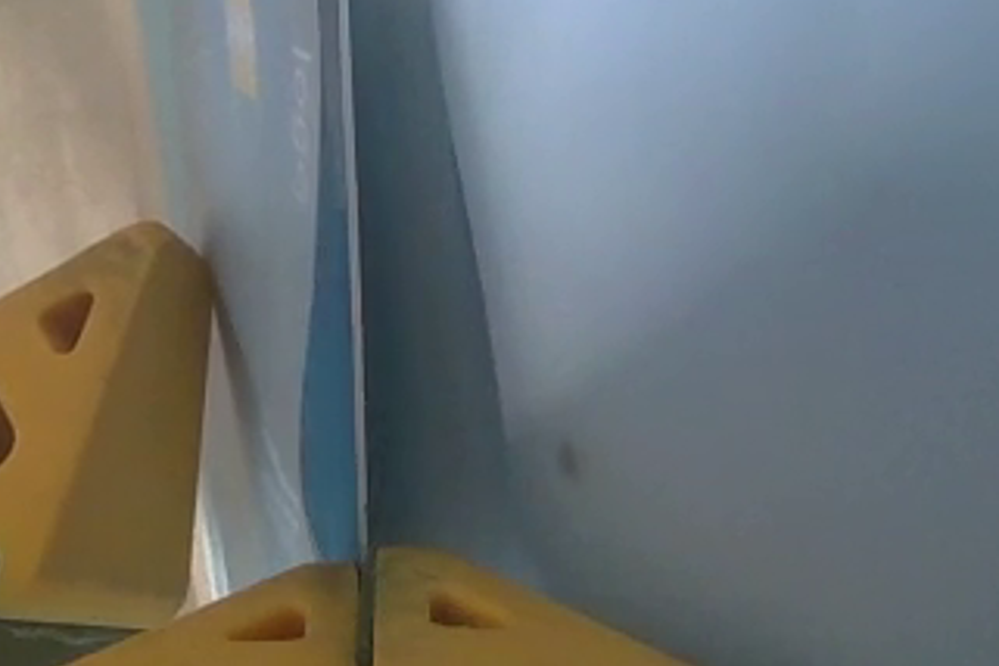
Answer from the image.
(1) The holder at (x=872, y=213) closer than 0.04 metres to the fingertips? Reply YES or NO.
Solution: NO
